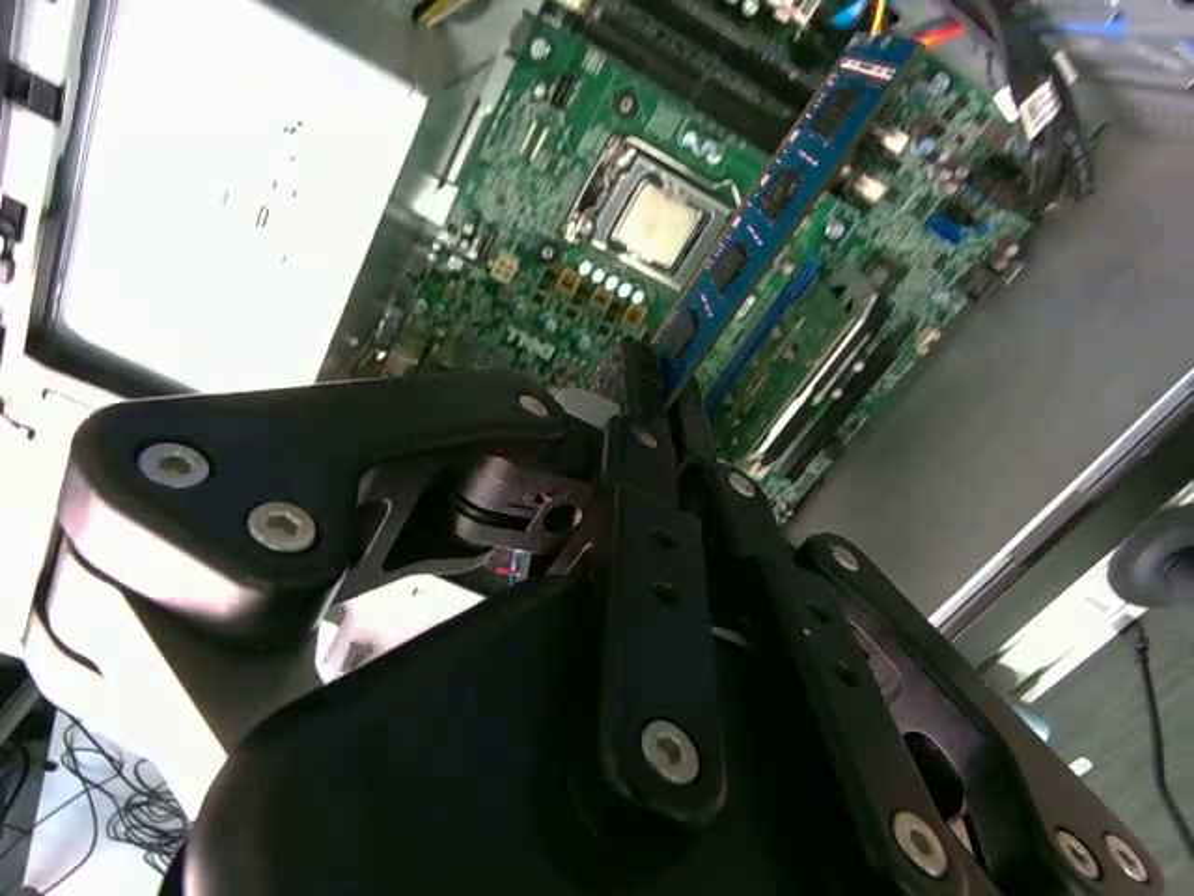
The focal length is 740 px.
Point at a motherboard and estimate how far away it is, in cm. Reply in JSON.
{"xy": [637, 129], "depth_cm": 32.6}
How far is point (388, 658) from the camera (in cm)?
7.2
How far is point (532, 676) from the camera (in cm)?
7.6
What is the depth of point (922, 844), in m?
0.07
